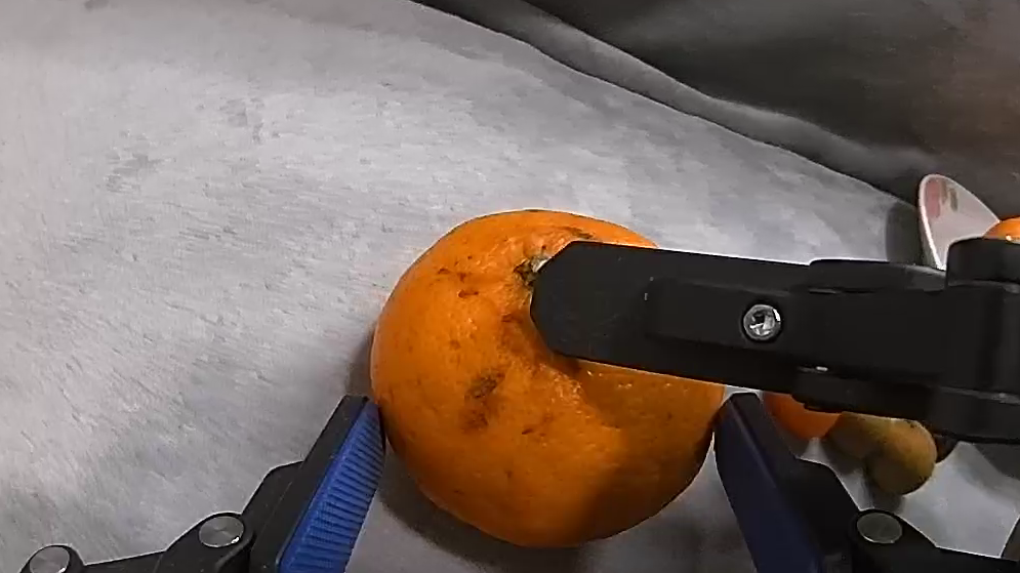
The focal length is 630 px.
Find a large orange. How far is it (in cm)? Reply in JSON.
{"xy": [537, 445], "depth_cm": 9.9}
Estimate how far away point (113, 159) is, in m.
0.137
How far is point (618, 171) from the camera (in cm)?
22.5
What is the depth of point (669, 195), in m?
0.231
